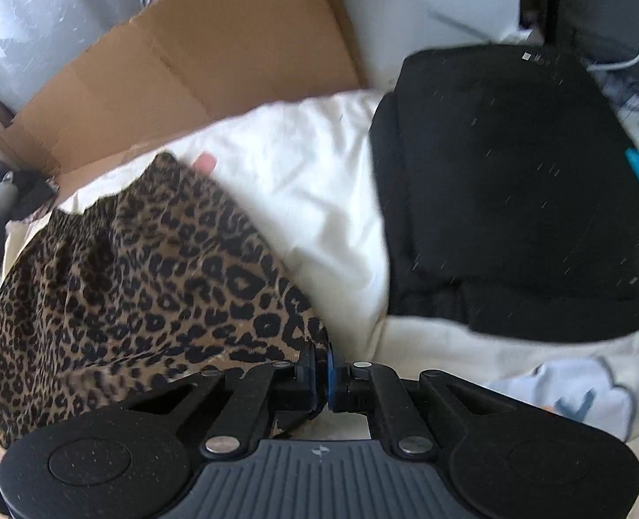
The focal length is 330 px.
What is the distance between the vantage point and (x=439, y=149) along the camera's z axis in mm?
229

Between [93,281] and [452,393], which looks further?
[93,281]

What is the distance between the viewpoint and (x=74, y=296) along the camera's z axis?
307 millimetres

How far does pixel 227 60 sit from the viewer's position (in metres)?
0.340

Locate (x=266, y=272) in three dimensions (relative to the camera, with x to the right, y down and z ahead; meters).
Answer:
(-0.040, 0.010, 0.246)

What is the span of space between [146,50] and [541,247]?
0.485 metres

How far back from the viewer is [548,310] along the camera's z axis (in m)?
0.168

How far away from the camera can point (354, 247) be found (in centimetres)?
24.9

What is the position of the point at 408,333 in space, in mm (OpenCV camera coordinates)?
(59, 48, 207)

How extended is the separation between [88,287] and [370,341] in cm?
32.2

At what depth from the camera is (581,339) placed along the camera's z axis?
6.24 inches

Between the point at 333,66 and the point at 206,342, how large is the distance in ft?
1.061

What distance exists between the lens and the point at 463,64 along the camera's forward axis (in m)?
0.259

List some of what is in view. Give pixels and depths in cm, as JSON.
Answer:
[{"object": "folded black garment", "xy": [515, 193], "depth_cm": 19.4}]

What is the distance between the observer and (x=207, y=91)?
39.2 centimetres

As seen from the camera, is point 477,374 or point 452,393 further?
point 477,374

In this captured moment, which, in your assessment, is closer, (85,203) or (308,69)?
(308,69)

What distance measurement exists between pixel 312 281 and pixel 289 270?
2.2 centimetres
